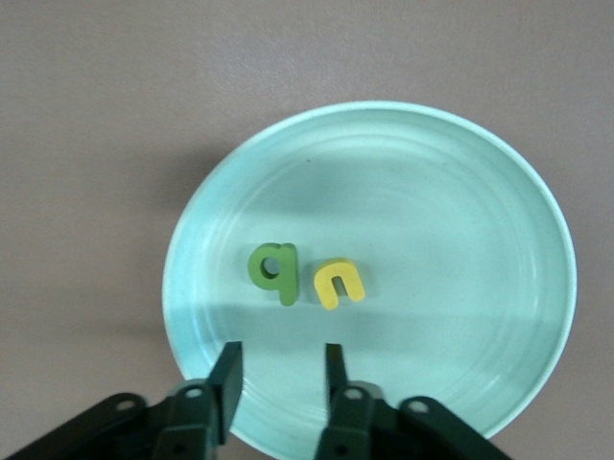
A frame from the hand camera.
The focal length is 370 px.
From the fingertips, how far forward (along the gripper axis) is the green plate at (479, 192)?
-> 2.1 cm.
By how much, and which way, is the green plate at (479, 192) off to the side of the gripper?
(A) 9.2 cm right (B) 9.2 cm left
-> (A) 9.2 cm right
